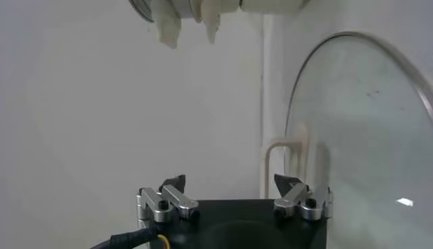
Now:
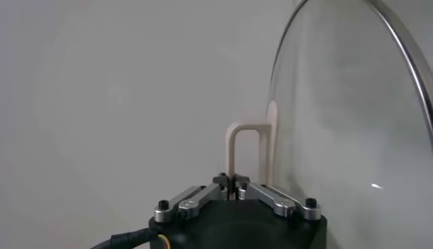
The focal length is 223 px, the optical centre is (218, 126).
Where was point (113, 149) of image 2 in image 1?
[94, 170]
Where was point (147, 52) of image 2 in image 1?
[128, 82]
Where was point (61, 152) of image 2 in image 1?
[45, 172]
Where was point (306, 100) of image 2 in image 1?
[268, 127]
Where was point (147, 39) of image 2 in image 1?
[128, 70]
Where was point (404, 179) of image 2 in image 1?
hidden
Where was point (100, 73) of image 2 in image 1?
[84, 100]
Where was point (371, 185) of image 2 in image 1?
hidden
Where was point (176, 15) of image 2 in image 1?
[154, 49]
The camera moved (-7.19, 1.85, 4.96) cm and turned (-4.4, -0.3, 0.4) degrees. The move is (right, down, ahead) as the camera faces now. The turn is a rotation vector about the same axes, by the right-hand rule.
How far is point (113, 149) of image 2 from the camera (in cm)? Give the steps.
Same point in image 1: (94, 170)
Lens distortion: small
Without the rotation = (94, 170) rotated by (4.4, 0.3, -0.4) degrees = (97, 153)
Parallax in x = 97 - 113 = -16 px
Pixels from centre = 97 - 218 = -121 px
Depth = (focal length · move right - pixels from centre · move ahead) / parallax = (223 · (-7.19) - (-121) · 4.96) / (-16) = (-1603.37 - (-600.16)) / (-16) = -1003.21 / (-16) = 62.7 cm
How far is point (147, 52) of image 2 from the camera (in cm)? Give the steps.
Same point in image 1: (128, 82)
Lens distortion: small
Without the rotation = (128, 82) rotated by (4.4, 0.3, -0.4) degrees = (127, 65)
Parallax in x = 127 - 147 = -20 px
Pixels from centre = 127 - 218 = -91 px
Depth = (focal length · move right - pixels from centre · move ahead) / parallax = (223 · (-7.19) - (-91) · 4.96) / (-20) = (-1603.37 - (-451.36)) / (-20) = -1152.01 / (-20) = 57.6 cm
